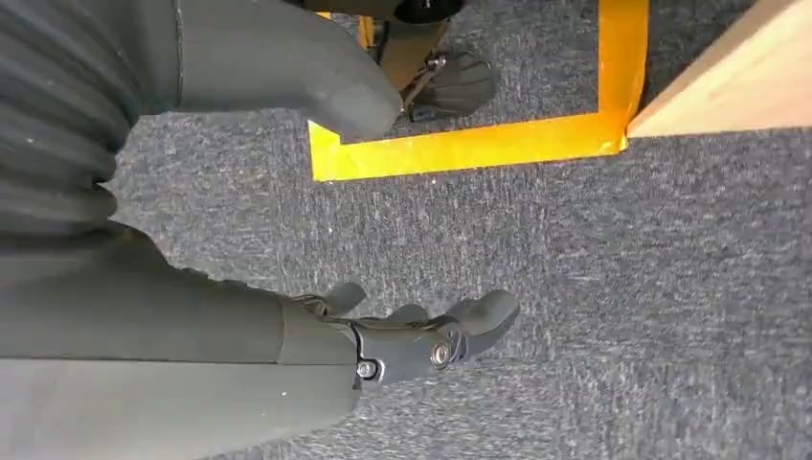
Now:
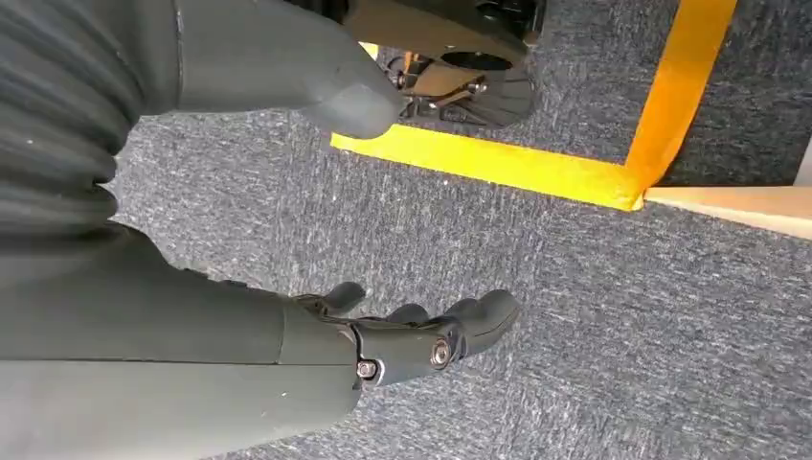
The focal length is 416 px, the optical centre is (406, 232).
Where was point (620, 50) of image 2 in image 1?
[559, 10]
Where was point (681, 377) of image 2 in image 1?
[724, 300]
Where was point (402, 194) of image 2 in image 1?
[395, 205]
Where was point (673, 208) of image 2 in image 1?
[658, 137]
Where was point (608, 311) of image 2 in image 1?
[630, 257]
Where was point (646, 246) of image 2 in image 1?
[645, 182]
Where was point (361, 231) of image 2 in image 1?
[365, 254]
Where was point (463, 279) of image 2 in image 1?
[478, 270]
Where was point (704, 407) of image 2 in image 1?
[759, 325]
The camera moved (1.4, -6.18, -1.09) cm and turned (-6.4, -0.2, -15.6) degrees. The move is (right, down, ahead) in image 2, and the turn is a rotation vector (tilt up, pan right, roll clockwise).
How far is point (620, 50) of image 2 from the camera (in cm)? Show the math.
Same point in image 1: (559, 10)
Lens distortion: small
With the camera's turn undone = (559, 10) rotated by (6.4, 0.2, 15.6) degrees = (635, 1)
Shift in y = 1 - 50 = -49 px
Pixels from centre = 1 - 232 = -231 px
Depth = (focal length * move down - pixels from centre * move ahead) / shift = (416 * (-6.18) - (-231) * (-1.09)) / (-49) = (-2570.88 - 251.79) / (-49) = -2822.67 / (-49) = 57.6 cm
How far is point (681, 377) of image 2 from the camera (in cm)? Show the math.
Same point in image 1: (724, 300)
Lens distortion: small
With the camera's turn undone = (724, 300) rotated by (6.4, 0.2, 15.6) degrees = (696, 335)
Shift in y = 335 - 377 = -42 px
Pixels from centre = 335 - 232 = 103 px
Depth = (focal length * move down - pixels from centre * move ahead) / shift = (416 * (-6.18) - 103 * (-1.09)) / (-42) = (-2570.88 - (-112.27)) / (-42) = -2458.61 / (-42) = 58.5 cm
